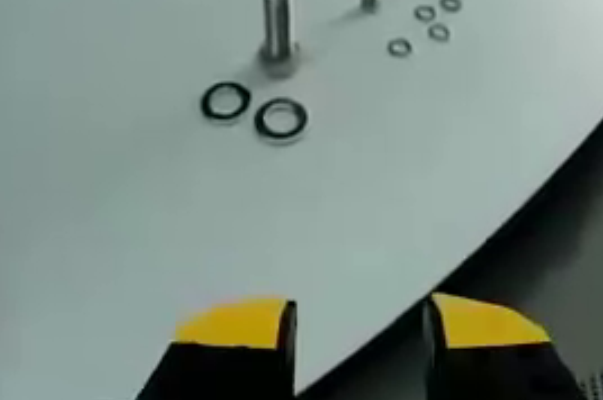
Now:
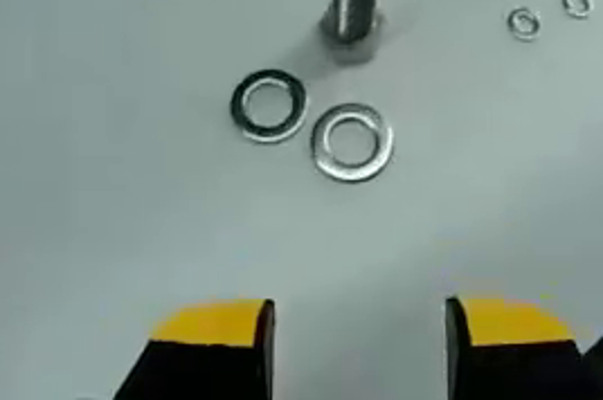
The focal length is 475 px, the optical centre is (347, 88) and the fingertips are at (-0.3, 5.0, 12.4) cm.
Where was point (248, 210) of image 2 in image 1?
[209, 166]
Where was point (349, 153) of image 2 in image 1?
[280, 127]
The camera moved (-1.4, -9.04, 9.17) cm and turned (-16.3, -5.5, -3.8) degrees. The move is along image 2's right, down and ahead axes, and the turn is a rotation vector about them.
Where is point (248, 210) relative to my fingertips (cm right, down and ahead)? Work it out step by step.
Same point in image 1: (209, 166)
Lens distortion: small
With the camera's turn undone = (209, 166) rotated by (16.3, 5.5, 3.8) degrees = (258, 22)
Shift in y = 22 - 210 = -188 px
Pixels from centre = 22 - 88 = -66 px
Depth = (focal length * move down - pixels from centre * move ahead) / shift = (475 * (-9.04) - (-66) * 9.17) / (-188) = (-4294 - (-605.22)) / (-188) = -3688.78 / (-188) = 19.6 cm
Right of the camera: about -4.3 cm
Down from the camera: about 5.2 cm
From the fingertips = (right, down, depth) - fingertips = (-4.3, 5.2, 19.6) - (-0.3, 5.0, 12.4) = (-4.0, 0.2, 7.2) cm
Is that point where the fingertips would close? no
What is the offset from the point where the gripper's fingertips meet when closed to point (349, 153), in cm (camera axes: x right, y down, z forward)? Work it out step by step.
Same point in image 1: (280, 127)
Lens distortion: small
With the camera's turn undone = (280, 127) rotated by (16.3, 5.5, 3.8) degrees = (328, -12)
Shift in y = -12 - 153 = -165 px
Pixels from centre = -12 - 88 = -100 px
Depth = (focal length * move down - pixels from centre * move ahead) / shift = (475 * (-9.04) - (-100) * 9.17) / (-165) = (-4294 - (-917)) / (-165) = -3377 / (-165) = 20.5 cm
Right of the camera = (x - centre x) * depth / focal length = (349 - 347) * 20.5 / 475 = 0.1 cm
Down from the camera = (y - centre y) * depth / focal length = (153 - 88) * 20.5 / 475 = 2.8 cm
From the fingertips = (right, down, depth) - fingertips = (0.1, 2.8, 20.5) - (-0.3, 5.0, 12.4) = (0.4, -2.2, 8.1) cm
Is that point where the fingertips would close? no
